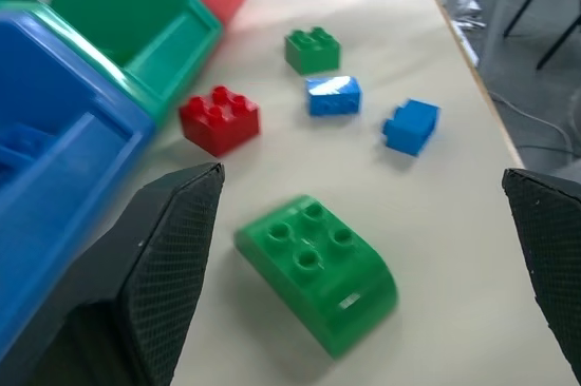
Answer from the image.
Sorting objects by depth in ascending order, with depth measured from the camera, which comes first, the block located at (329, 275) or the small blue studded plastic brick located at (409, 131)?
the block

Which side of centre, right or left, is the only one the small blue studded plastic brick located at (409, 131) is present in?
right

